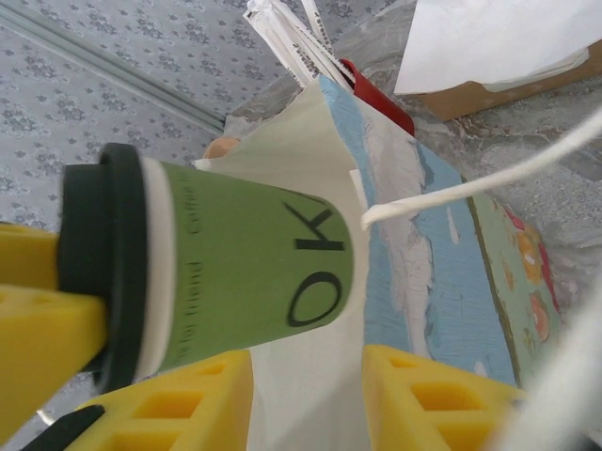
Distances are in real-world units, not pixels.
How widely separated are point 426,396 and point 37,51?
2.850 feet

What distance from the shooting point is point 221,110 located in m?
0.88

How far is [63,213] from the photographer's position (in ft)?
0.34

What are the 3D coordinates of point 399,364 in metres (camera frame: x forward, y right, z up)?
(0.081, 0.021, -0.030)

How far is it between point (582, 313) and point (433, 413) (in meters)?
0.29

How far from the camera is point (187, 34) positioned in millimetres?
670

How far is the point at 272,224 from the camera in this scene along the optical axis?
0.416 feet

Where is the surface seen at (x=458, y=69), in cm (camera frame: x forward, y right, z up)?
(36.3, 15.5, 15.5)

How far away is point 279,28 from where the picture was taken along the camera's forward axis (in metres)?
0.38

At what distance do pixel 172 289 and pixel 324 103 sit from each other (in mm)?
93

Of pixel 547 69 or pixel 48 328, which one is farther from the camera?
pixel 547 69

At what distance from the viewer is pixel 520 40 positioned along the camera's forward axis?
0.33 metres

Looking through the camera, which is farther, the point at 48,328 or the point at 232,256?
the point at 232,256

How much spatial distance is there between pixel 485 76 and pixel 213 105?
0.67m

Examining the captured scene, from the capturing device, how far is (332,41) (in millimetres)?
646

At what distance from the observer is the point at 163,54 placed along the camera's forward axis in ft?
2.38

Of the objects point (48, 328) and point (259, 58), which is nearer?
point (48, 328)

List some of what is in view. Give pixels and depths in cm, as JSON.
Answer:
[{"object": "coffee cup", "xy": [245, 272], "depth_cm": 11.7}]
